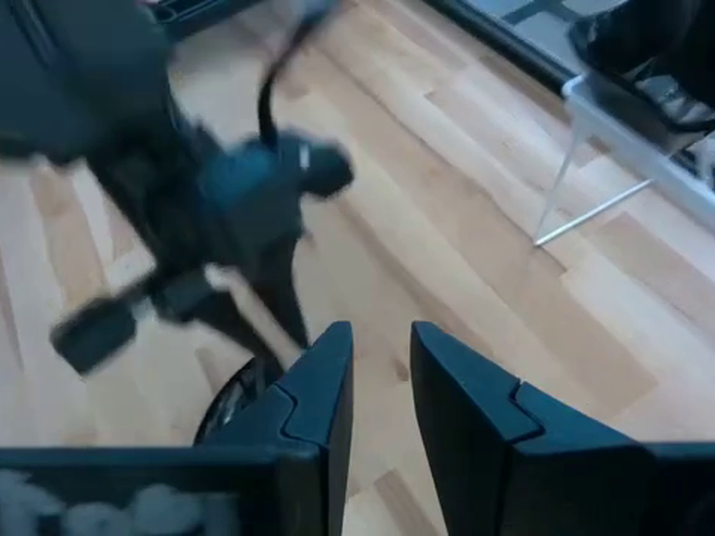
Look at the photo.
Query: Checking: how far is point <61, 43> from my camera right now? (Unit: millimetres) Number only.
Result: 149
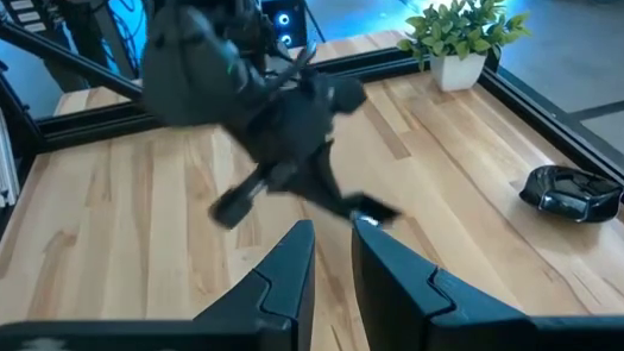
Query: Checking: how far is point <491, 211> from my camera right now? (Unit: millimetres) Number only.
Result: 450
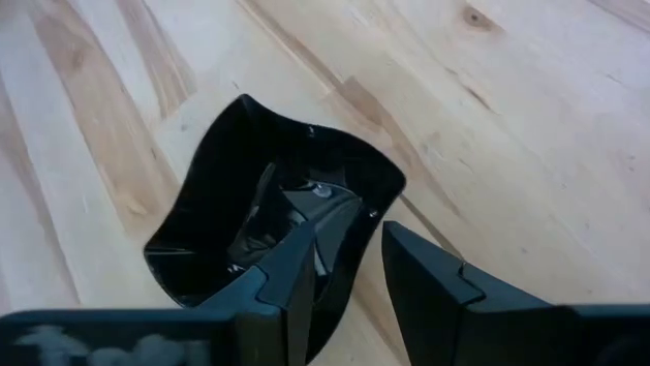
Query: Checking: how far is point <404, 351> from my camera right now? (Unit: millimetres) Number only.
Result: 136
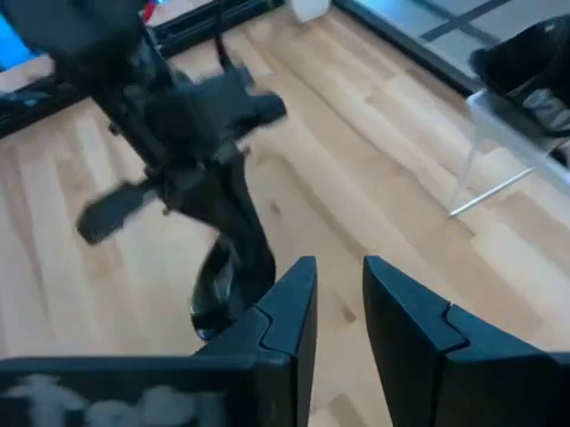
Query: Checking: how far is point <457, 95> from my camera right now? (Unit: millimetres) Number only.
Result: 476
